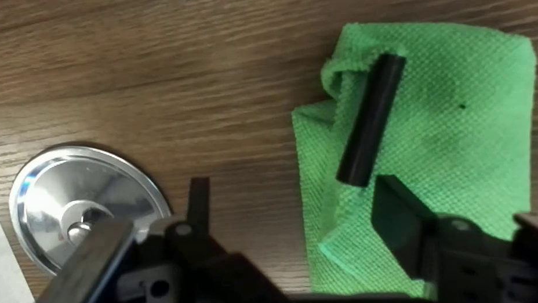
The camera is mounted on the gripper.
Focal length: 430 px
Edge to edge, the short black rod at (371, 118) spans 1.2 cm.
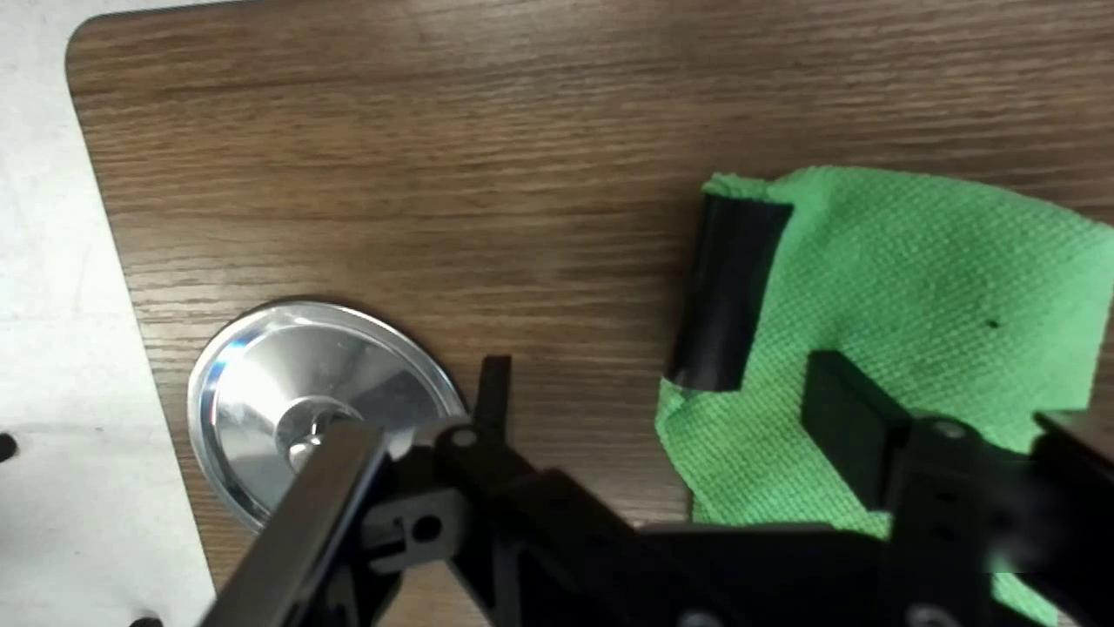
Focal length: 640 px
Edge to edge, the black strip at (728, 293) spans 2.0 cm.
